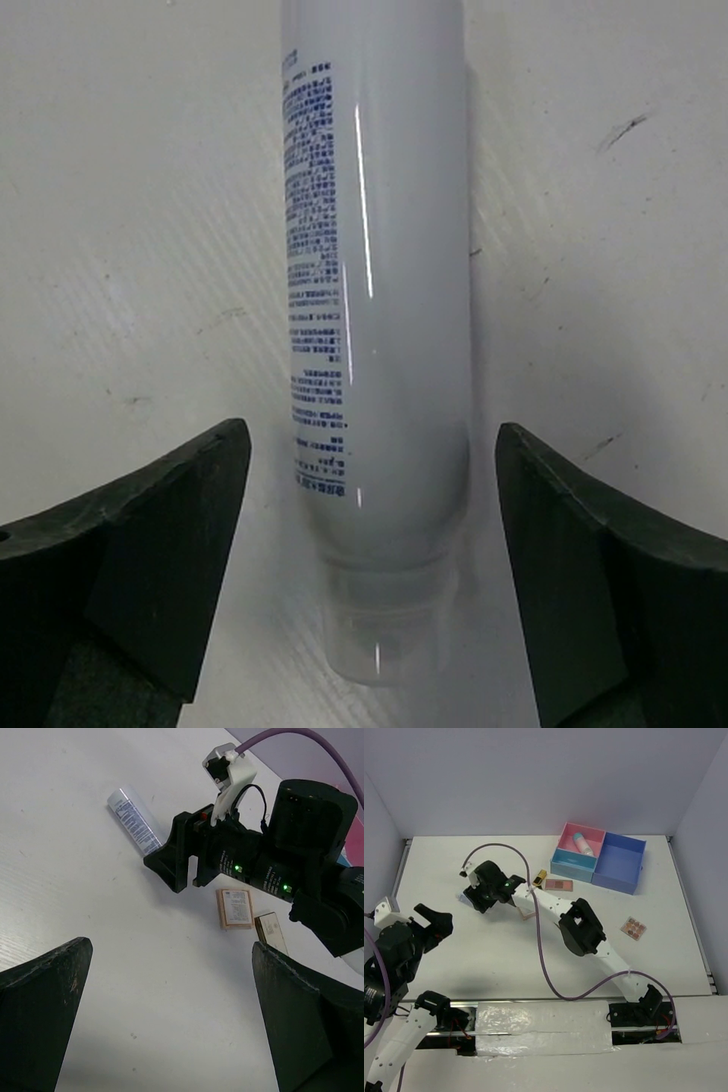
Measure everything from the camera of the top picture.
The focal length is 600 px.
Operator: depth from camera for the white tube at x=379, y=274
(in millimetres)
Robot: 125 mm
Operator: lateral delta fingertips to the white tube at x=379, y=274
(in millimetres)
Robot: right 3 mm
